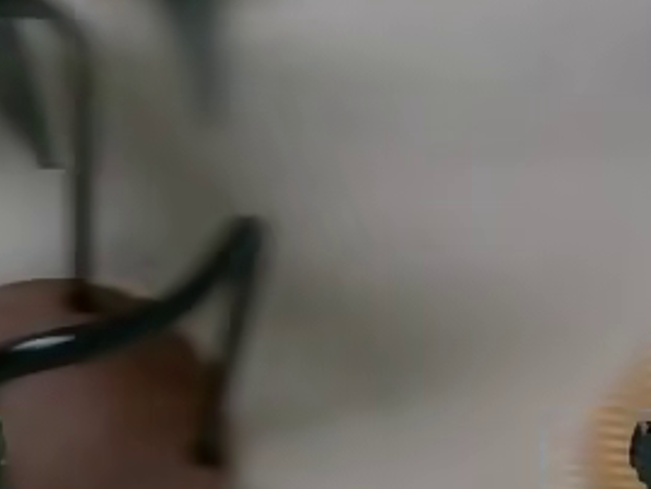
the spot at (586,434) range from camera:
32 cm.
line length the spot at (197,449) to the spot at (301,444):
3 cm.
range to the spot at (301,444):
29 cm.
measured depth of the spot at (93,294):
30 cm.
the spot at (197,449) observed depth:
27 cm.
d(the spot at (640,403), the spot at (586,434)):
4 cm.
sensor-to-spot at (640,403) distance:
28 cm.
